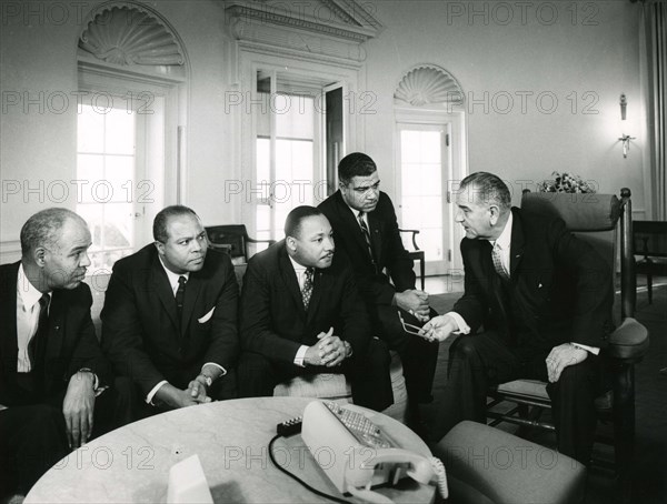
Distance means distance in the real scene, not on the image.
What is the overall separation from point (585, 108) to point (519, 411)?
22.8 ft

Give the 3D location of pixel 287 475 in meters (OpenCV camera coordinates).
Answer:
(-0.10, 0.50, 1.27)

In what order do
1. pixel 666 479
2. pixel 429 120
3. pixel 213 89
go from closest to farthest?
pixel 666 479 → pixel 213 89 → pixel 429 120

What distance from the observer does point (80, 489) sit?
3.91 feet

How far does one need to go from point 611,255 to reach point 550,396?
829 mm

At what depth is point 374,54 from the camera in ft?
21.7

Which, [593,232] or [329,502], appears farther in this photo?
[593,232]

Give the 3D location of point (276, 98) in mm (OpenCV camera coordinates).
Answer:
(-609, -1638, 5984)

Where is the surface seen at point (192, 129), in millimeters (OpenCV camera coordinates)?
(-1336, -1167, 5344)

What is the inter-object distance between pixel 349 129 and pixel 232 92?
4.79ft

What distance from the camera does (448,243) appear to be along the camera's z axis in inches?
309

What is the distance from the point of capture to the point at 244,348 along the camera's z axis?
2.38m

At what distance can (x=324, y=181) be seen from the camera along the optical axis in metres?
6.53

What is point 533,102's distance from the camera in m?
7.89

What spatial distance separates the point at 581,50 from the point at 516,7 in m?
1.31

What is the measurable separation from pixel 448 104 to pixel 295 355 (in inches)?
237

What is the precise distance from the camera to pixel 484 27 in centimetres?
748

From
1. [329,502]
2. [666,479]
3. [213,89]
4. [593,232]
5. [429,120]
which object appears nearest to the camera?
[329,502]

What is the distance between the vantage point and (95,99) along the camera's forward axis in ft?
16.4

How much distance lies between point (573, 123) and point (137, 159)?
20.1 feet

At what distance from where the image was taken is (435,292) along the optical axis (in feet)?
20.9

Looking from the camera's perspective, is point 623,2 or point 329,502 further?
point 623,2
